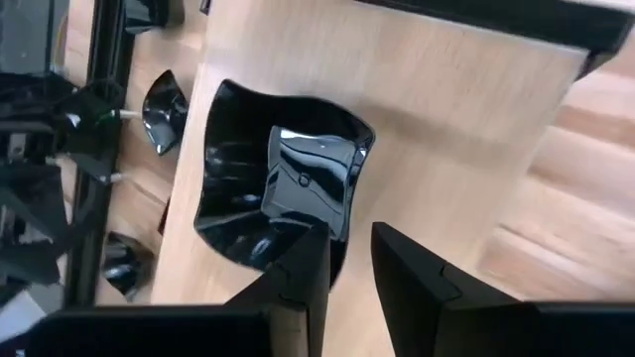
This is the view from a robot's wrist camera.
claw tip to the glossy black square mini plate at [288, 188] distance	5.3 cm
